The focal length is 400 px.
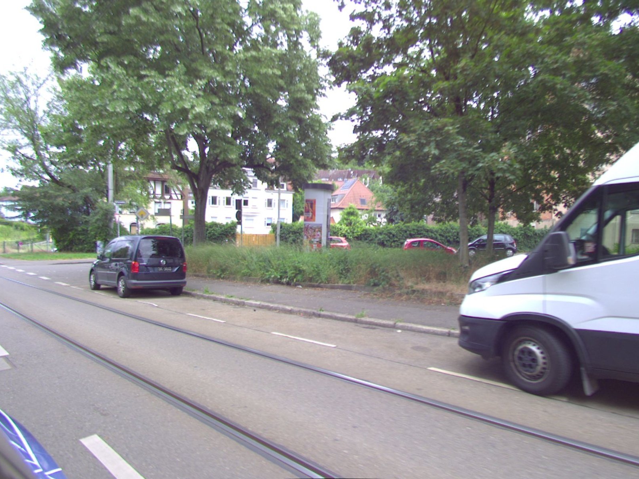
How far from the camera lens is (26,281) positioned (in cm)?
1696

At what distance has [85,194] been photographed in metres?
35.7

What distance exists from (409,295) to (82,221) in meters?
36.1

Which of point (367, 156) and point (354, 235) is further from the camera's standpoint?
point (354, 235)

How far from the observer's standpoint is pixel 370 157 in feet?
37.6

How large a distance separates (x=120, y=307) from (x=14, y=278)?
12487 mm

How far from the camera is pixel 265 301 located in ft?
34.5

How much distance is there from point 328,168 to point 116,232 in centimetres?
2340

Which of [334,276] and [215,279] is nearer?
[334,276]

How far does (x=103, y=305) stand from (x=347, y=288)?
6.06m

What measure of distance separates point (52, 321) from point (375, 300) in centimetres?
675

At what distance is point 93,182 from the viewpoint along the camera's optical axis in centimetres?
4155

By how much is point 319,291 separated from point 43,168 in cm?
3304

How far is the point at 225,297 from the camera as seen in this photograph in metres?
11.4

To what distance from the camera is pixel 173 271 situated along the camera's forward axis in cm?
1199

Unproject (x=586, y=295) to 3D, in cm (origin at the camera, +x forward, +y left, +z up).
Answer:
(352, -243, -50)

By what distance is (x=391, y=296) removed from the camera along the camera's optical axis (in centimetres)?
975

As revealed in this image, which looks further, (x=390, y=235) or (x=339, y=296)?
(x=390, y=235)

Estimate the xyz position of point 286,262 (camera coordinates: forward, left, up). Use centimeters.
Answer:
(1311, 106, -73)

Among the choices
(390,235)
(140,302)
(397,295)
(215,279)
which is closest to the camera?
(397,295)

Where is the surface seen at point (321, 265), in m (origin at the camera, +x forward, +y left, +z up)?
(12.51, -0.07, -0.80)

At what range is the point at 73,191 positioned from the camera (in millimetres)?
38274

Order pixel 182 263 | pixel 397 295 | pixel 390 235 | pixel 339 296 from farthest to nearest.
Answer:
pixel 390 235 → pixel 182 263 → pixel 339 296 → pixel 397 295
